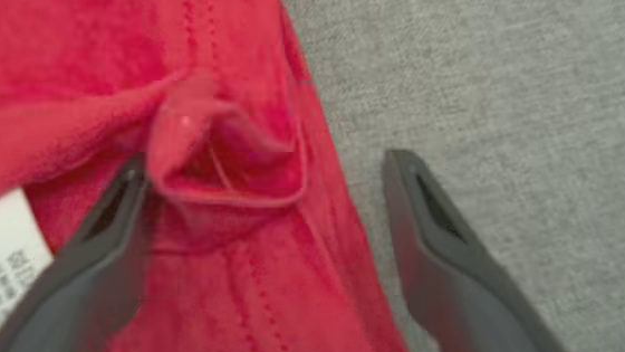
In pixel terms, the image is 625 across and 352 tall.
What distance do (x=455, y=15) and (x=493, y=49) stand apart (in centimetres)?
1.1

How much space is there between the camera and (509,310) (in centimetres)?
7.4

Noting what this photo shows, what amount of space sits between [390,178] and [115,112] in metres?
0.05

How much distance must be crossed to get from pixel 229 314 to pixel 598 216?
0.07 metres

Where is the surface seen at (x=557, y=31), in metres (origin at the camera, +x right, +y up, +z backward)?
(0.051, 0.030, -0.119)

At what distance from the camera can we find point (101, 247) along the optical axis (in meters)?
0.08

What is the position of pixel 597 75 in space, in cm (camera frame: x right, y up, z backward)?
(5.7, 2.1, -11.6)

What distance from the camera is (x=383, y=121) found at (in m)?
0.11

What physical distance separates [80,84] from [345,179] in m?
0.06

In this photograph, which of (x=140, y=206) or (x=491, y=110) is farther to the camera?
(x=491, y=110)

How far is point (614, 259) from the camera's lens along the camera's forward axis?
0.10 meters

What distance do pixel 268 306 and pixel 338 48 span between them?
55mm

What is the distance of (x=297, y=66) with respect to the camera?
0.366 ft

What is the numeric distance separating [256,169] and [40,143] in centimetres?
4.1

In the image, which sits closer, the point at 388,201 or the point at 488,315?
the point at 488,315

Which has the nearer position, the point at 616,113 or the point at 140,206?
the point at 140,206

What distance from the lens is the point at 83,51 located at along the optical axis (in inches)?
4.26

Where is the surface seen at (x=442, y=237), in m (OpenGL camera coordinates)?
(0.019, -0.009, -0.086)

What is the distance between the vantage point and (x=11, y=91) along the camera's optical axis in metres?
0.11

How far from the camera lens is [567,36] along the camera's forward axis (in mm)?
119

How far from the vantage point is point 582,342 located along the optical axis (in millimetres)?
101
